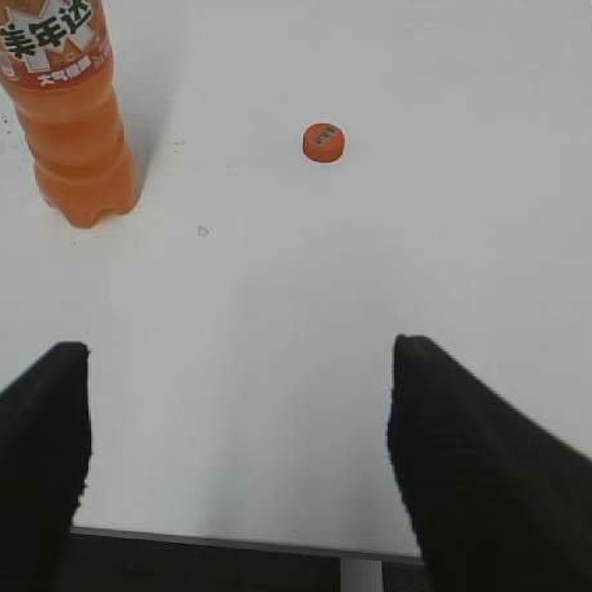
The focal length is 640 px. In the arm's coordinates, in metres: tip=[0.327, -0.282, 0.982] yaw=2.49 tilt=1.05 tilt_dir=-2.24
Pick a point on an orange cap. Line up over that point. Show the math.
Orange cap: at (323, 143)
Going straight down, the gripper lands at: (216, 584)
Error right in the picture ≈ 0.072 m
Error up in the picture ≈ 0.277 m
Picture right, in the arm's axes = (cos(yaw), sin(yaw)) = (cos(2.49), sin(2.49)) = (-0.795, 0.606)
Picture up, in the arm's axes = (-sin(yaw), cos(yaw)) = (-0.606, -0.795)
Move = error right * picture right + error up * picture up = 0.072 * (-0.795, 0.606) + 0.277 * (-0.606, -0.795) = (-0.225, -0.177) m
Target = tip + move = (0.327, -0.282) + (-0.225, -0.177) = (0.102, -0.459) m
Length of the move = sqrt((-0.225)^2 + (-0.177)^2) = 0.286 m
Already lined up (within 0.02 m)? 0.286 >= 0.02, so no
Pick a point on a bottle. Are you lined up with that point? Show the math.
Bottle: at (40, 13)
Going straight down, the gripper lands at: (216, 584)
Error right in the picture ≈ -0.086 m
Error up in the picture ≈ 0.212 m
Picture right, in the arm's axes = (cos(yaw), sin(yaw)) = (cos(2.49), sin(2.49)) = (-0.795, 0.606)
Picture up, in the arm's axes = (-sin(yaw), cos(yaw)) = (-0.606, -0.795)
Move = error right * picture right + error up * picture up = -0.086 * (-0.795, 0.606) + 0.212 * (-0.606, -0.795) = (-0.060, -0.221) m
Target = tip + move = (0.327, -0.282) + (-0.060, -0.221) = (0.267, -0.503) m
Length of the move = sqrt((-0.060)^2 + (-0.221)^2) = 0.229 m
Lined up (within 0.02 m)? 0.229 >= 0.02, so no
